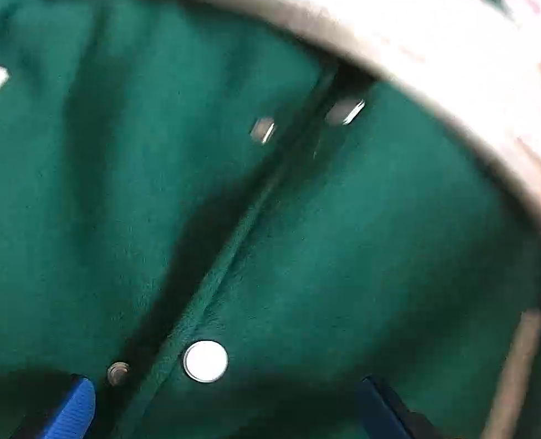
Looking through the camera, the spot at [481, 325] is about 14.4 cm away.
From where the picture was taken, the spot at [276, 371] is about 12.5 cm away.
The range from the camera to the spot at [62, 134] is 14.7 cm.
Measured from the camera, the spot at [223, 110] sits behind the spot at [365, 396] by 6.2 cm.
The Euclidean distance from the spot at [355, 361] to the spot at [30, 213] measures 16.0 cm.
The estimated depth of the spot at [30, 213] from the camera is 13.0 cm.
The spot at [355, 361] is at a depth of 13.0 cm.
